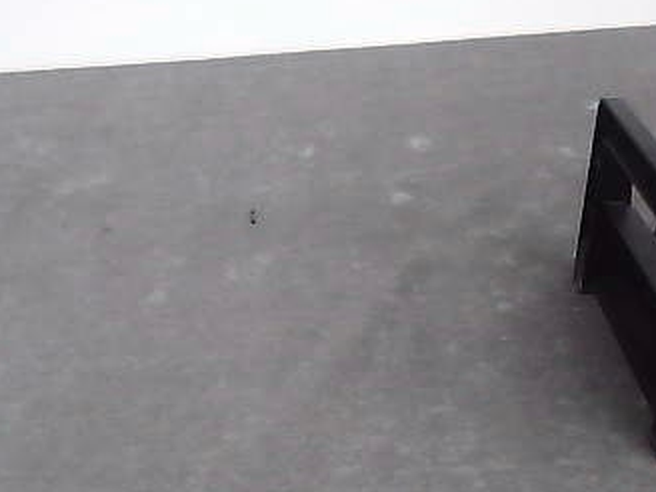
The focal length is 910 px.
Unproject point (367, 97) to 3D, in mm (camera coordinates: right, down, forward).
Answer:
(25, -98, 622)

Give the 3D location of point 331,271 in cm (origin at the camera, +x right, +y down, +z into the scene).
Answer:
(0.1, 1.1, 41.6)

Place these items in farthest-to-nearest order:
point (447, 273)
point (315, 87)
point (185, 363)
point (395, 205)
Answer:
1. point (315, 87)
2. point (395, 205)
3. point (447, 273)
4. point (185, 363)

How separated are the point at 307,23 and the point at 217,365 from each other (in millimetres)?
409

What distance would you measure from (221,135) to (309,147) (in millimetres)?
63

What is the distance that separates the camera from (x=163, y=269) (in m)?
0.426

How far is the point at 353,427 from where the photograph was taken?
0.318 m

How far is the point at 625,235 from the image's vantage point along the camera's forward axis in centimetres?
34.9

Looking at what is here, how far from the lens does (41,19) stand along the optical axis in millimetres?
696

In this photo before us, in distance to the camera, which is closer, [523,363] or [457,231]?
[523,363]

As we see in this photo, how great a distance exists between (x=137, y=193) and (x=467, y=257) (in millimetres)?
191

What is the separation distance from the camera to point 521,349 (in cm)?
35.6

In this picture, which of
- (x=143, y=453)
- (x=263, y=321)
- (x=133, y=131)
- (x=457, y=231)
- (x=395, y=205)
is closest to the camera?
(x=143, y=453)

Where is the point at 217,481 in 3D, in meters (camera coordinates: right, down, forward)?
(-0.037, 0.078, 0.296)

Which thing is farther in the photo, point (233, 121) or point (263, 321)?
point (233, 121)

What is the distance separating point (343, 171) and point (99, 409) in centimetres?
22.8

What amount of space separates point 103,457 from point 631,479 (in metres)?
0.175

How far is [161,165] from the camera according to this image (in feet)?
1.765

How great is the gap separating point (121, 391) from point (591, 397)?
174mm

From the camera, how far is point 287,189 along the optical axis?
49.9 centimetres

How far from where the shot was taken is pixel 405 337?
367 millimetres

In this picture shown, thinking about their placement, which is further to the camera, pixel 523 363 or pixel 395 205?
pixel 395 205

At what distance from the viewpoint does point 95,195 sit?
0.504m
